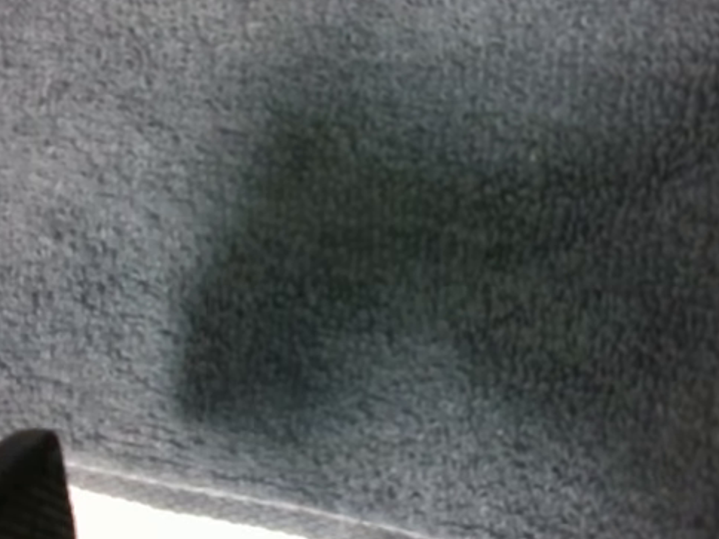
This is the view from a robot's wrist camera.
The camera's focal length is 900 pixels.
The depth of the spot at pixel (159, 440) is 141 mm.
The photo places the towel at (410, 202) at a depth of 123 mm.
The real-world distance between the towel at (410, 202) and the spot at pixel (444, 233) is approximately 6 mm.
The range from the camera to the spot at pixel (288, 227) is 131 mm.
The depth of the spot at pixel (308, 331) is 131 mm.
Seen from the camera, the spot at pixel (391, 128) lies at a depth of 124 mm.
